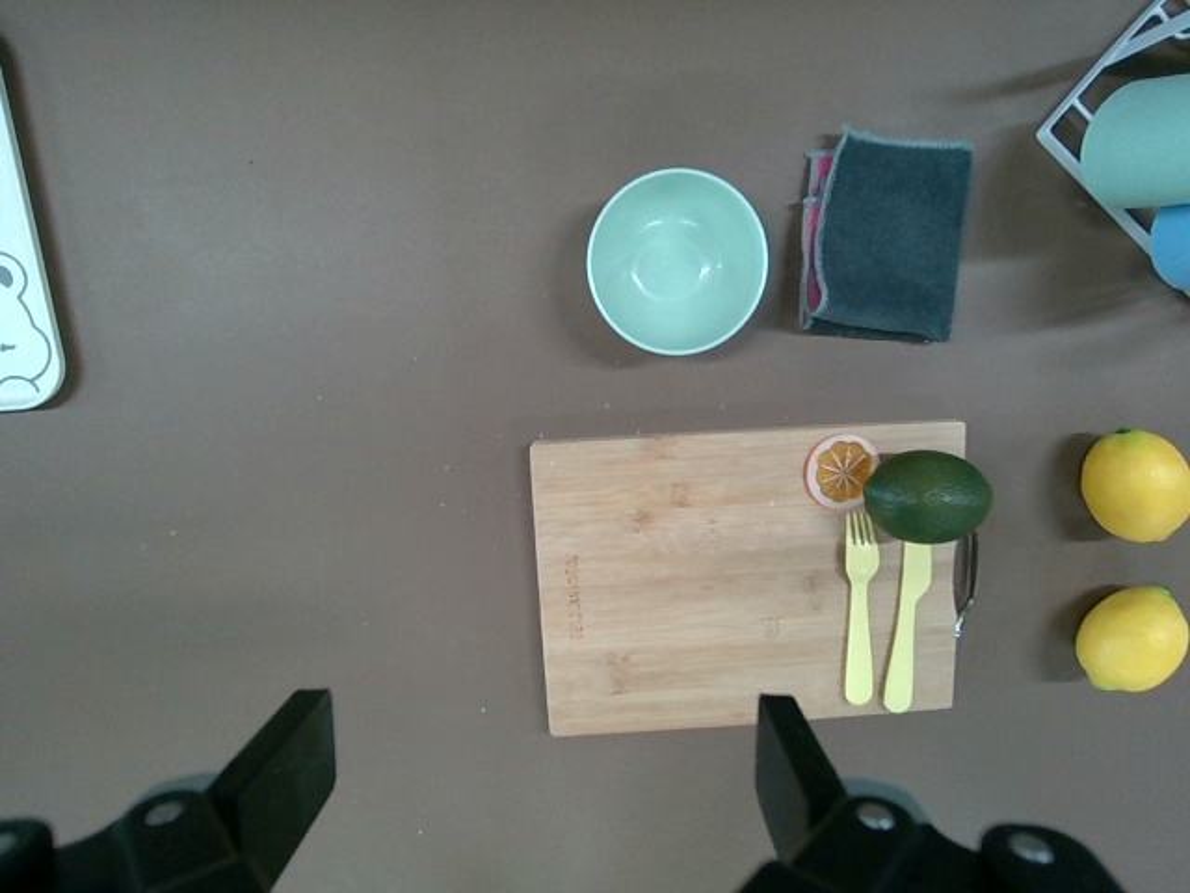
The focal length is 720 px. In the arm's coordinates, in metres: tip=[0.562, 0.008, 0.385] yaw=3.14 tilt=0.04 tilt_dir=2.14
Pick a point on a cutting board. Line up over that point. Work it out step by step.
Cutting board: at (692, 581)
Going straight down, the gripper lands at: (569, 454)
Gap right in the image ≈ 0.092 m
Gap up in the image ≈ -0.100 m
Image right, in the arm's axes = (cos(yaw), sin(yaw)) = (cos(3.14), sin(3.14)) = (-1.000, 0.002)
Image up, in the arm's axes = (-sin(yaw), cos(yaw)) = (-0.002, -1.000)
Move = gap right × image right + gap up × image up = 0.092 × (-1.000, 0.002) + (-0.100) × (-0.002, -1.000) = (-0.092, 0.100) m
New position = tip + move = (0.562, 0.008) + (-0.092, 0.100) = (0.470, 0.108) m
Length of the move = √((-0.092)² + 0.100²) = 0.136 m
Already lined up (within 0.02 m)? 0.136 ≥ 0.02, so no
